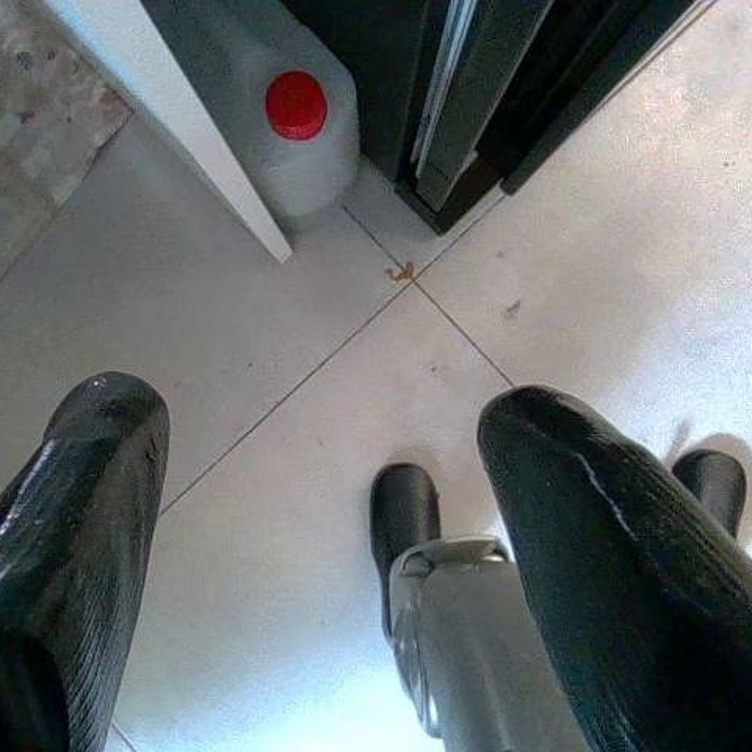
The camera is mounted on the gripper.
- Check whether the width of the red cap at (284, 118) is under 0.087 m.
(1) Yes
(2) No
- 1
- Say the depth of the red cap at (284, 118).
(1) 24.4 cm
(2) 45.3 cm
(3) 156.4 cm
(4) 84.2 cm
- 2
